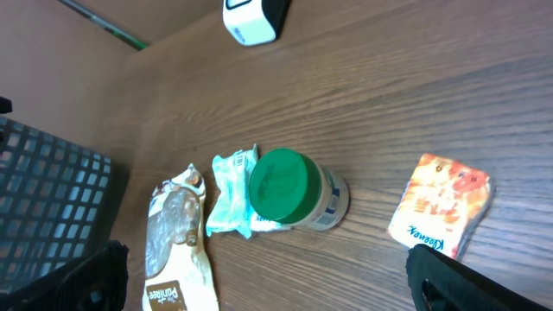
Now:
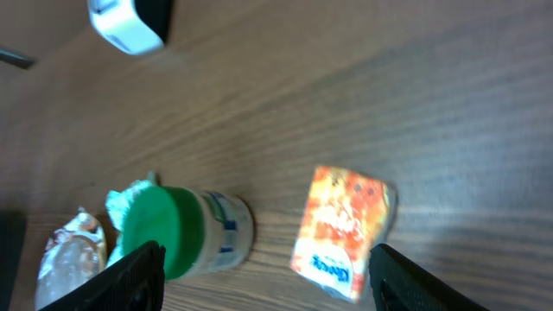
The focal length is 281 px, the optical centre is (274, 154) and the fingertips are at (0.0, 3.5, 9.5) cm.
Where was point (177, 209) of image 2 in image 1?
[305, 166]
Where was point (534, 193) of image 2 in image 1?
out of view
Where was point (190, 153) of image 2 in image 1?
[292, 133]
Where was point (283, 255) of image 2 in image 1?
[374, 226]
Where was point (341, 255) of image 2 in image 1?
[438, 227]
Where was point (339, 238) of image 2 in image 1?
[437, 213]
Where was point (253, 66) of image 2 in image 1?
[362, 66]
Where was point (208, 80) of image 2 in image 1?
[316, 73]
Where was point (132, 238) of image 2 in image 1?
[260, 185]
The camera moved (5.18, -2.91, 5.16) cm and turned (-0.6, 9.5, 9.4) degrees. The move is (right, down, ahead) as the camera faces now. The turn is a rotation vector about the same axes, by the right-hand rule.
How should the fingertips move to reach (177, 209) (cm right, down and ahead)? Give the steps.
Same point in image 1: (305, 166)
Lens distortion: small
Corrected for the turn = (305, 166) rotated by (0.6, -9.5, -9.4) degrees = (260, 162)
Parallax in x = 260 - 177 = 83 px
Pixels from centre = 260 - 274 = -14 px
Depth = (focal length × move right - pixels from centre × move ahead) / parallax = (281 × 5.18 - (-14) × 5.16) / 83 = (1455.58 - (-72.24)) / 83 = 1527.82 / 83 = 18.4 cm
Right of the camera = (x - centre x) × depth / focal length = (177 - 274) × 18.4 / 281 = -6.4 cm
Down from the camera = (y - centre y) × depth / focal length = (209 - 154) × 18.4 / 281 = 3.6 cm
From the fingertips = (right, down, depth) - fingertips = (-6.4, 3.6, 18.4) - (0.0, 3.5, 9.5) = (-6.4, 0.1, 8.9) cm
Between the fingers? no
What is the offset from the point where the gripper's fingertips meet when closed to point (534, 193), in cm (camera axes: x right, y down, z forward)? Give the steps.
Same point in image 1: out of view, so can't triangulate
Depth by eye ≈ 15.2 cm
Right of the camera ≈ 14.3 cm
Down from the camera ≈ 2.1 cm
From the fingertips = (right, down, depth) - fingertips = (14.3, 2.1, 15.2) - (0.0, 3.5, 9.5) = (14.3, -1.4, 5.7) cm
Between the fingers? no
